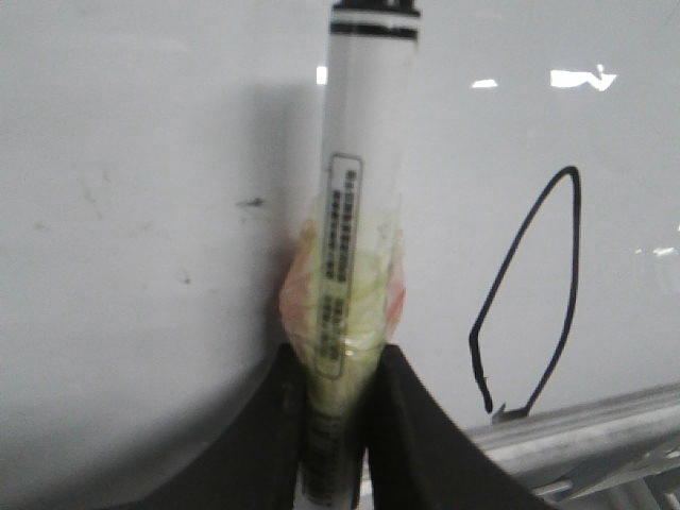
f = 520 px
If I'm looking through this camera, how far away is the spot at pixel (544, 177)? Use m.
That's 0.146 metres.
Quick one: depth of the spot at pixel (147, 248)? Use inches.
Its depth is about 4.5 inches.
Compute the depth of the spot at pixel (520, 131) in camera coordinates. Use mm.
About 139 millimetres.
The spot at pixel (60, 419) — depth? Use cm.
11.9 centimetres from the camera.
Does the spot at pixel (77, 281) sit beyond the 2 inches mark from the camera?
Yes
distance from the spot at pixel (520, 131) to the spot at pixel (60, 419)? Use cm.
Just about 13.1 centimetres.
